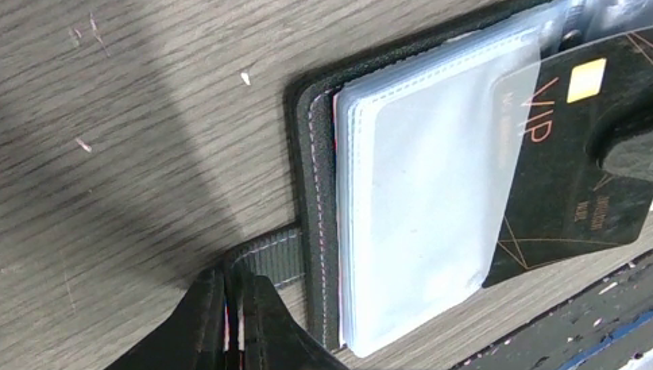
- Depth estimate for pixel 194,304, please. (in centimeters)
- ~11.2cm
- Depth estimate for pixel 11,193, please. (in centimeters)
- ~10.4cm
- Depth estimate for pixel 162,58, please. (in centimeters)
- ~10.7cm
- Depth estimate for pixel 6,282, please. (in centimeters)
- ~11.4cm
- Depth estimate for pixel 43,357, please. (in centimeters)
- ~13.2cm
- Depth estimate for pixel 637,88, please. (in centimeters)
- ~16.6cm
